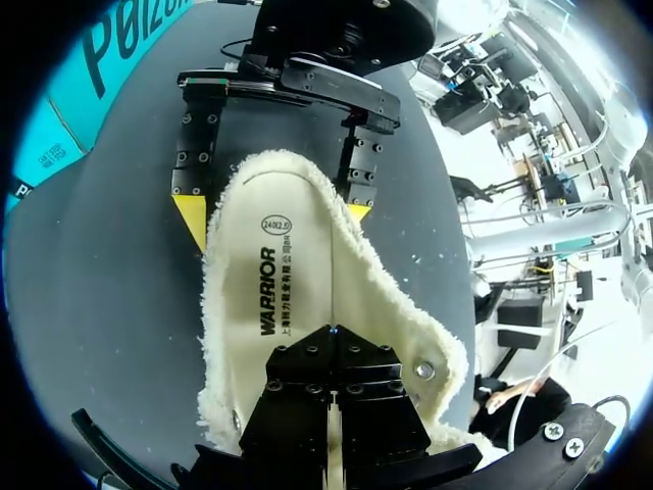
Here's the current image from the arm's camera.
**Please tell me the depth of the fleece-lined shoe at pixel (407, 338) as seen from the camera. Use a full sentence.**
In this image, the depth of the fleece-lined shoe at pixel (407, 338) is roughly 8.2cm.

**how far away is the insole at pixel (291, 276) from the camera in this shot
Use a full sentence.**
The camera is separated from the insole at pixel (291, 276) by 12.1cm.

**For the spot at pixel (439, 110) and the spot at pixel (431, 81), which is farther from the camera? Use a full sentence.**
Given the spot at pixel (439, 110) and the spot at pixel (431, 81), the farther one from the lens is the spot at pixel (439, 110).

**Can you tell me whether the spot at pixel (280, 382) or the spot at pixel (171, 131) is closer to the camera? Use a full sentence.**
Between the spot at pixel (280, 382) and the spot at pixel (171, 131), the one that comes first in depth is the spot at pixel (280, 382).

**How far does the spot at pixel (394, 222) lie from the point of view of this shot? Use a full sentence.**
The camera sees the spot at pixel (394, 222) at a depth of 19.6cm.

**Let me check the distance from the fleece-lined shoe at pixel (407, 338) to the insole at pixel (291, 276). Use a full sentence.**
The insole at pixel (291, 276) lies at a distance from the fleece-lined shoe at pixel (407, 338) of about 7.1cm.

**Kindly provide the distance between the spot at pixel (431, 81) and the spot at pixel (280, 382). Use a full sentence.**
The vector from the spot at pixel (431, 81) to the spot at pixel (280, 382) has a length of 204.0cm.

